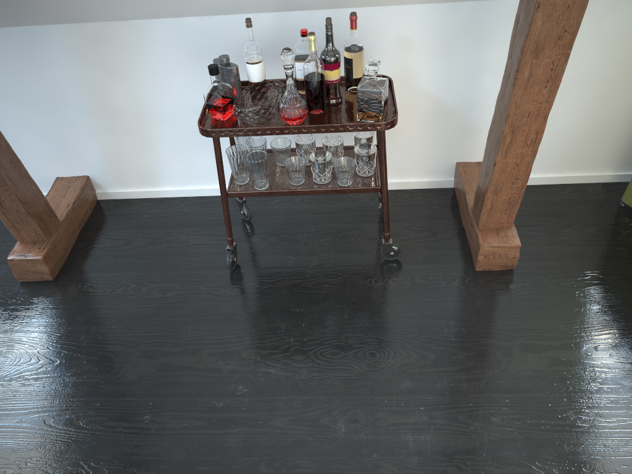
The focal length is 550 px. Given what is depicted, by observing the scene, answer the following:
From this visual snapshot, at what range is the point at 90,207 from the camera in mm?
2905

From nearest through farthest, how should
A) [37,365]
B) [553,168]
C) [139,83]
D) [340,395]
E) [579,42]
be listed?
[340,395] → [37,365] → [579,42] → [139,83] → [553,168]

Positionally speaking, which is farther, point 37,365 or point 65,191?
point 65,191

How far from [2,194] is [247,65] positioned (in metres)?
1.16

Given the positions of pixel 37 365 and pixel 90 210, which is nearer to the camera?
pixel 37 365

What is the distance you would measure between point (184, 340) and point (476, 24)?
1.80 m

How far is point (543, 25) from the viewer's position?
5.41ft

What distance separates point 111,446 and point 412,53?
1.98 metres

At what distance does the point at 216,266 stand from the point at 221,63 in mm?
915

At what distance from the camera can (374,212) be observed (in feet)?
9.09

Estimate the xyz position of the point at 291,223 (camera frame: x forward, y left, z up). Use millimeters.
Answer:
(2744, 125, 67)

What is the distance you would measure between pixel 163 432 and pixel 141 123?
149 centimetres

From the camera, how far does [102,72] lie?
251cm

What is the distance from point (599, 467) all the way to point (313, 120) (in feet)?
5.03

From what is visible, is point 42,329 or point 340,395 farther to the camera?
point 42,329

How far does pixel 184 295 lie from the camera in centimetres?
243

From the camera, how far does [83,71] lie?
2.51 meters

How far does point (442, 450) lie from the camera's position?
6.00ft

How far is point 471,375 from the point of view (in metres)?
2.03

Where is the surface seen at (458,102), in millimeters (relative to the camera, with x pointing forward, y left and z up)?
(2556, -664, 630)

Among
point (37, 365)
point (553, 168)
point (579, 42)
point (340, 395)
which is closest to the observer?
point (340, 395)

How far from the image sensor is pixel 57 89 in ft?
8.44

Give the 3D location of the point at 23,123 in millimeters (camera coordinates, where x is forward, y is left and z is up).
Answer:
(2701, 1442, 562)
